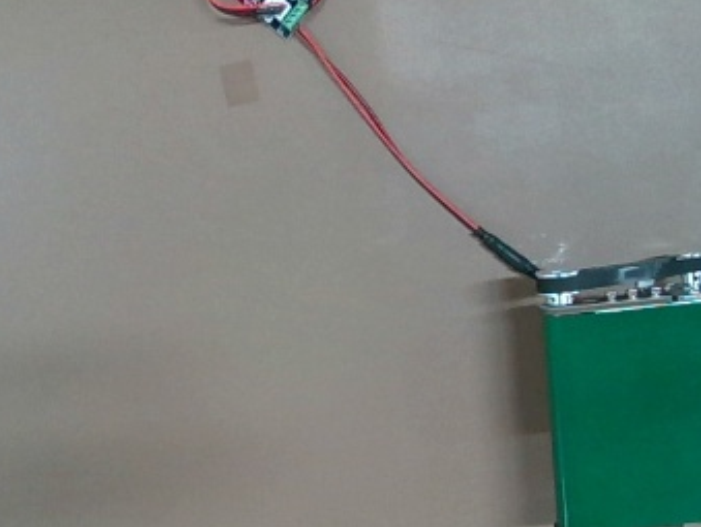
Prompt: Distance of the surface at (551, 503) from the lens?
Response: 23.9 in from the camera.

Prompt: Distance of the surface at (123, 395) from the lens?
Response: 23.0 in from the camera.

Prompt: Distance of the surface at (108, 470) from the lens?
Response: 23.1 in from the camera.

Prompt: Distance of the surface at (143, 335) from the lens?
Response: 22.9 in from the camera.

